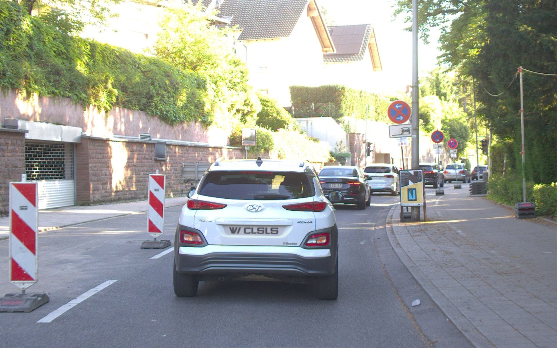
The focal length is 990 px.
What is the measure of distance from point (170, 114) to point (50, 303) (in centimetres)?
3346

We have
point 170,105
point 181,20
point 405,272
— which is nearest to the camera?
point 405,272

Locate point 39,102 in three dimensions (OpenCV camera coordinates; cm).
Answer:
(-710, -203, 2978)

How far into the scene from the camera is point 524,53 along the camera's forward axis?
2526 cm

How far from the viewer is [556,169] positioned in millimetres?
26715

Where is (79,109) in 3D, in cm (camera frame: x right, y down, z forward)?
(-663, -203, 3341)

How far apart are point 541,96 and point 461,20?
19865 millimetres

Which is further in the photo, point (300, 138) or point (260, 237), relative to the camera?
point (300, 138)

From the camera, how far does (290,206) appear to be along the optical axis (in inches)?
401

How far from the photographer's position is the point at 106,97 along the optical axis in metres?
36.0

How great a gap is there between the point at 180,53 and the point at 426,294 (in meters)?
40.7

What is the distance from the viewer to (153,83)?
41198 millimetres

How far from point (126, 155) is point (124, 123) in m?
2.21

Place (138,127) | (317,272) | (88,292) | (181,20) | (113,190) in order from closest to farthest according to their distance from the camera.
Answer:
(317,272), (88,292), (113,190), (138,127), (181,20)

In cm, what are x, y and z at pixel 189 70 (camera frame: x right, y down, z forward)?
(-422, -478, 4777)

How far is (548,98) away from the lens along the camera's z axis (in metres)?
25.2

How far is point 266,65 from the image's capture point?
262 feet

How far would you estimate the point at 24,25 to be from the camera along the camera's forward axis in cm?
2969

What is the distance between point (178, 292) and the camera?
10444 mm

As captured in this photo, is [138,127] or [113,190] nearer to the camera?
[113,190]

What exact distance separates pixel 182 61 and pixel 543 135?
28.3 m

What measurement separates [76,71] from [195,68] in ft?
64.6

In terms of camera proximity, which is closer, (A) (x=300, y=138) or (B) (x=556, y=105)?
(B) (x=556, y=105)
